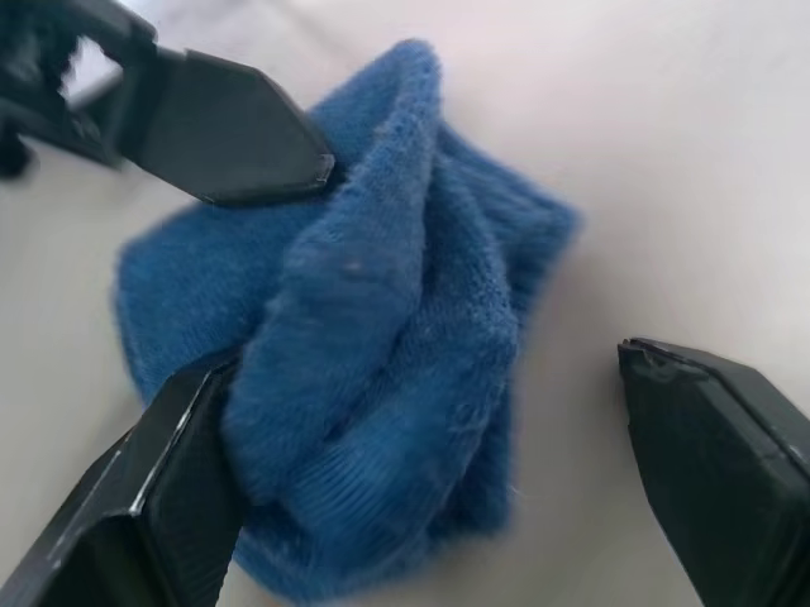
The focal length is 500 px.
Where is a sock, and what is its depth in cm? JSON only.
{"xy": [379, 368], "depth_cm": 8.0}
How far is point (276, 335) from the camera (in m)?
0.073
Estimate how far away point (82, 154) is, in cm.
10.9
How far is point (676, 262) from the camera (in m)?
0.107
